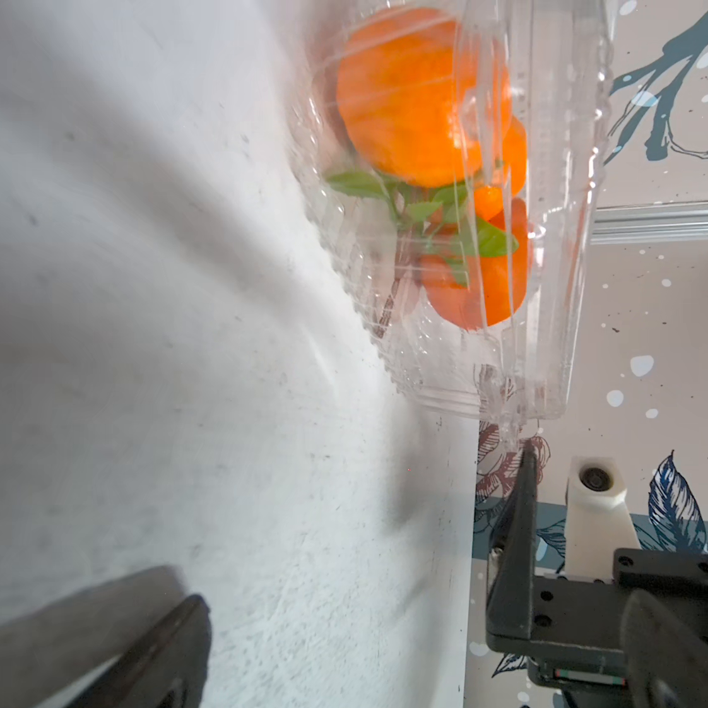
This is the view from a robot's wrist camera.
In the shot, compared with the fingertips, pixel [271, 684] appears lower.
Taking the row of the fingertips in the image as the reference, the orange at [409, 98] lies above it.
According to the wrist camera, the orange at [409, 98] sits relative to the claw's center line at 10 centimetres up.
